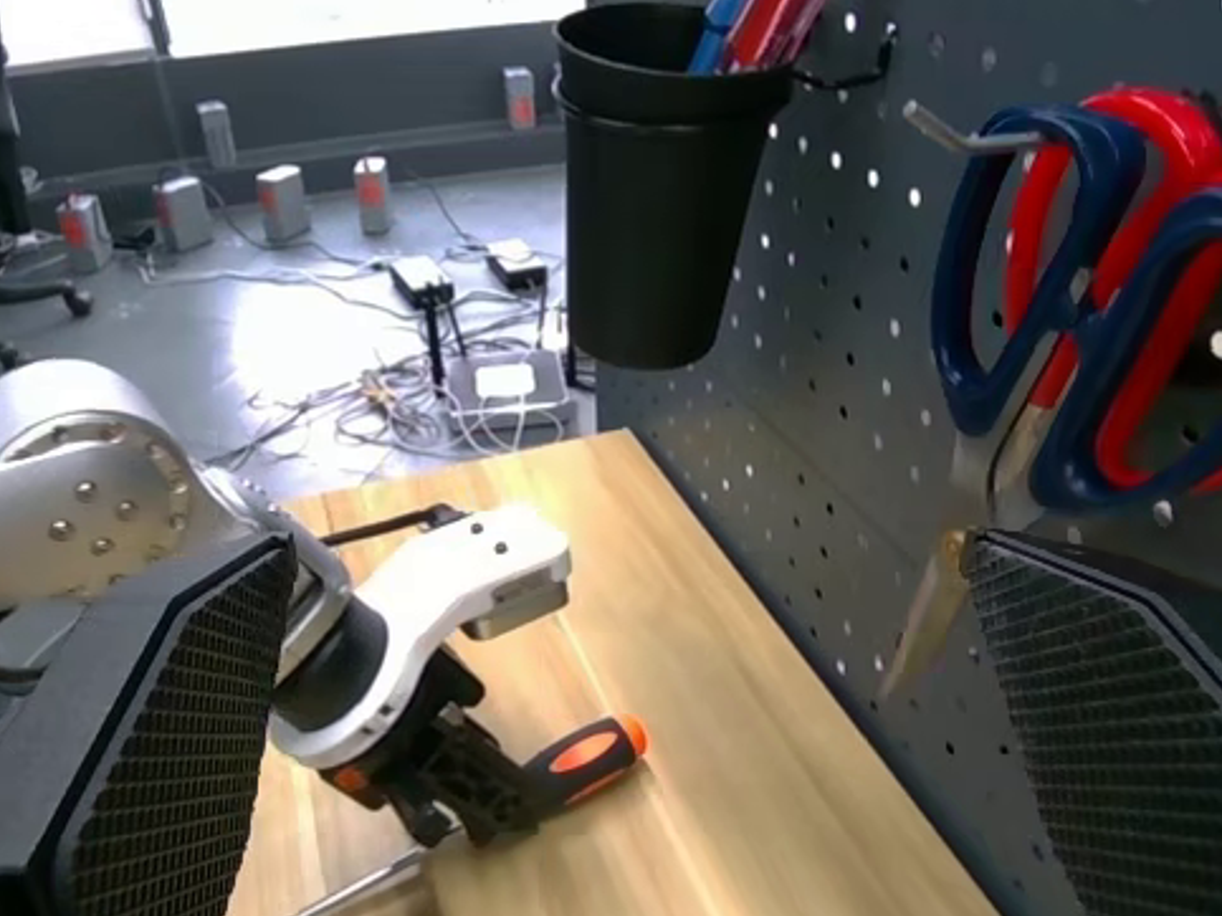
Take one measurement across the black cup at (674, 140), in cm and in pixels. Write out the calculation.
Actual span ≈ 13.9 cm
Edge pixels: (674, 6), (674, 365)
Apparent span = 365 − 6 = 359 px
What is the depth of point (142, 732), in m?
0.069
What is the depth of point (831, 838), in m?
0.403
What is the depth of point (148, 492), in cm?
26.4
